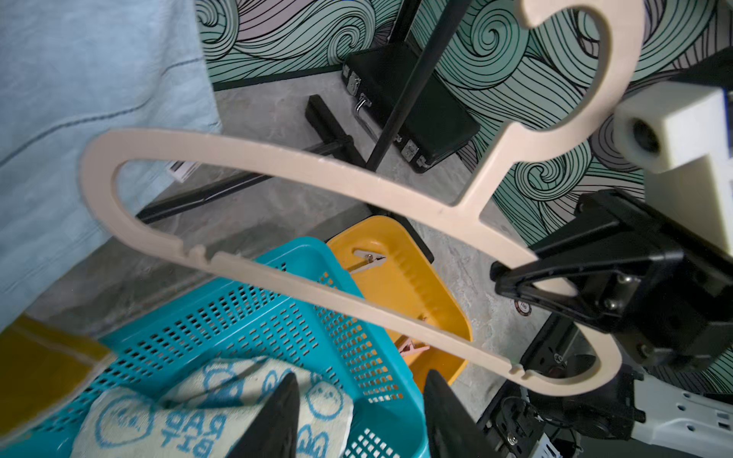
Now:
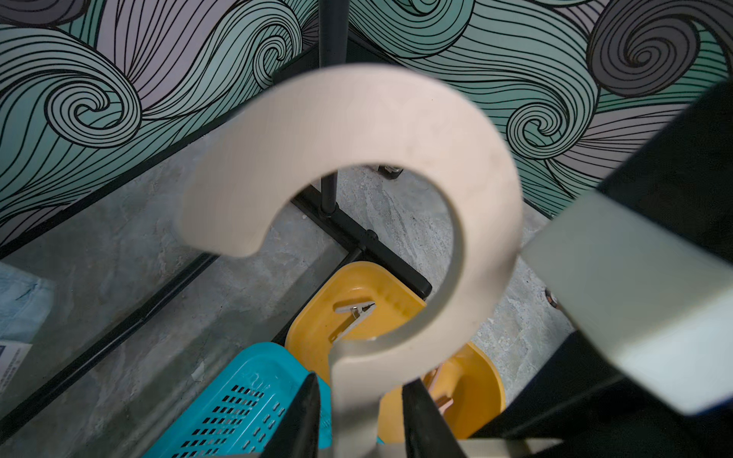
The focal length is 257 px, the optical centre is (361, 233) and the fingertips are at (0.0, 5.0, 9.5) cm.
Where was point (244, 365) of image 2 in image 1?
[296, 248]
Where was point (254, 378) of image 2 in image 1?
[299, 264]
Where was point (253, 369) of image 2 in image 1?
[301, 256]
